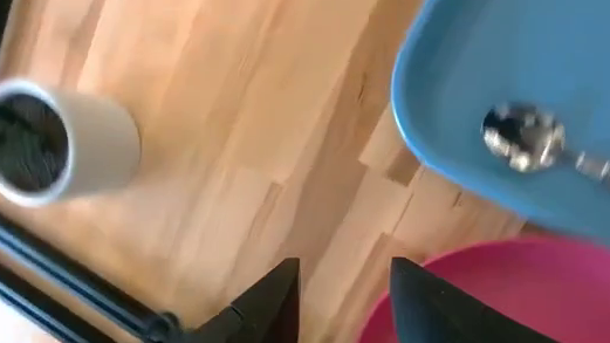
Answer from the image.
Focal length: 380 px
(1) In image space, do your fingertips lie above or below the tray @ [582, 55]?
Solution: below
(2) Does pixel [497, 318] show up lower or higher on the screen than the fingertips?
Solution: lower
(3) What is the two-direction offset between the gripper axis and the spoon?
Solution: 12.9 centimetres right, 1.9 centimetres up
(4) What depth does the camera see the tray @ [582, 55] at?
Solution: 25.7 centimetres
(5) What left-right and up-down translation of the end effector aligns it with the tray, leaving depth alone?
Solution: 17.3 centimetres right, 6.8 centimetres up
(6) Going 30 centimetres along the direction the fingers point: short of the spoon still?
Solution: no
